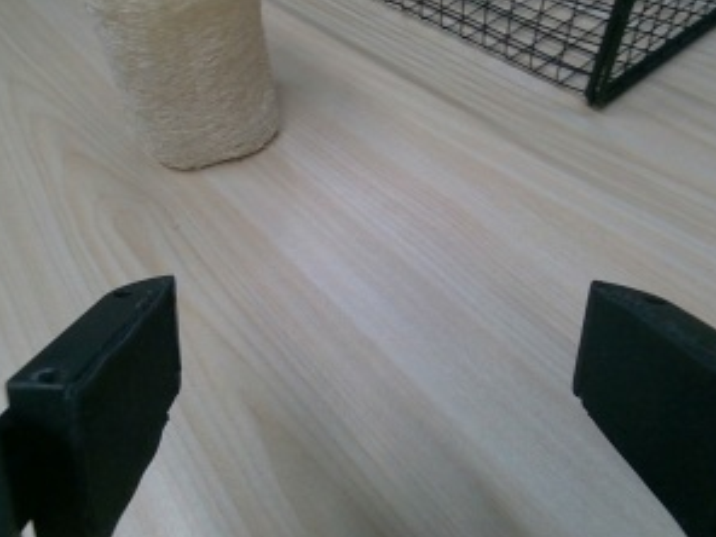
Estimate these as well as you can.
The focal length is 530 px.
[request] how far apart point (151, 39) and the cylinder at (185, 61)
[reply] Approx. 0.012m.
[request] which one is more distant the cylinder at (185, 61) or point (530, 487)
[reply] The cylinder at (185, 61).
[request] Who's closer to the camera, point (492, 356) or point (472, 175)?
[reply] Point (492, 356).
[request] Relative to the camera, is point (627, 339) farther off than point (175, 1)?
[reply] No.
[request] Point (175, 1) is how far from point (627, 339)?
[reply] Approx. 0.154m.
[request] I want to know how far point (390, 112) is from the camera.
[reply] Approx. 0.222m.
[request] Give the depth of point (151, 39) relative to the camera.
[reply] Approx. 0.164m.
